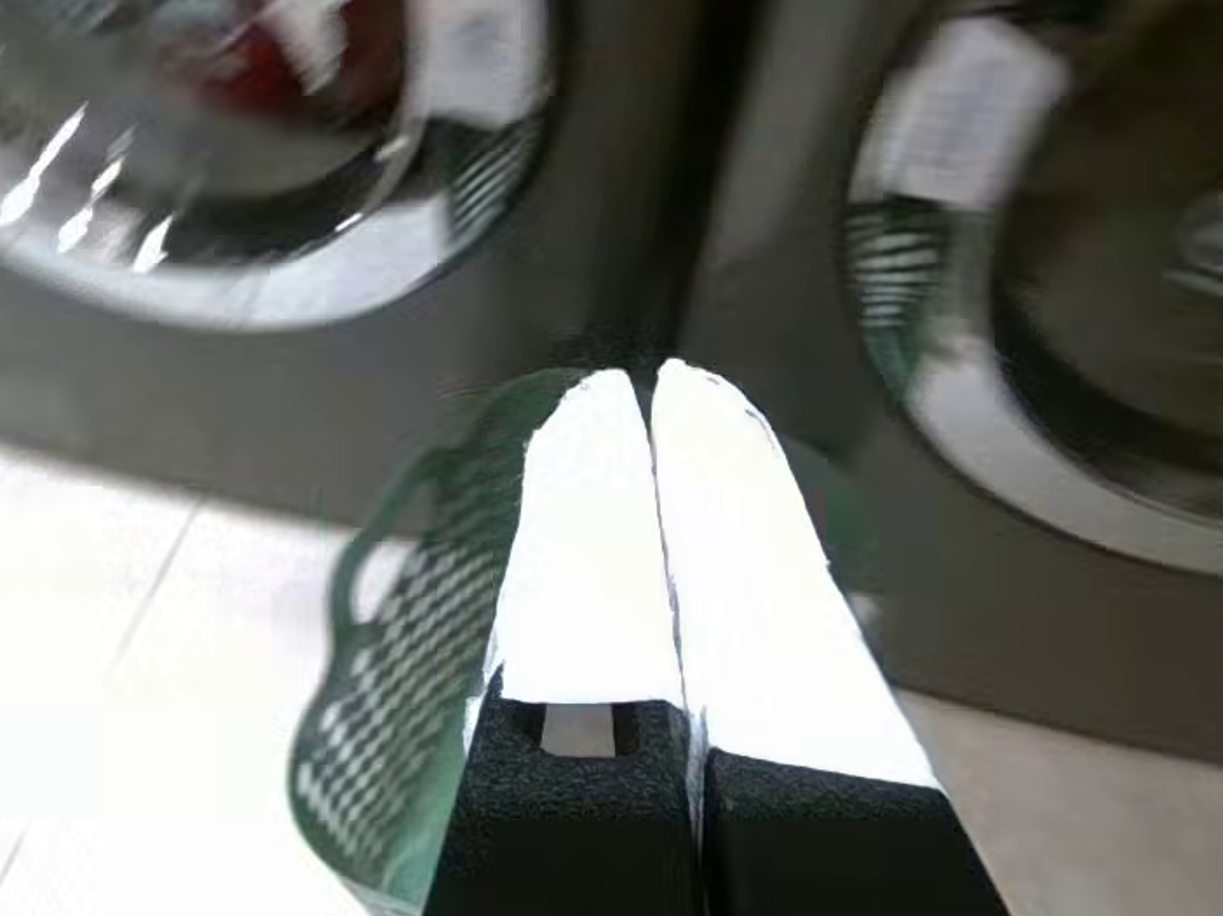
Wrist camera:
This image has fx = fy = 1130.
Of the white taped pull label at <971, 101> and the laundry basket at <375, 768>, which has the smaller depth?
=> white taped pull label
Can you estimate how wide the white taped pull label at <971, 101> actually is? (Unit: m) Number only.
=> 0.071
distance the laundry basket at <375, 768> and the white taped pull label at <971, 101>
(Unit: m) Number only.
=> 0.506
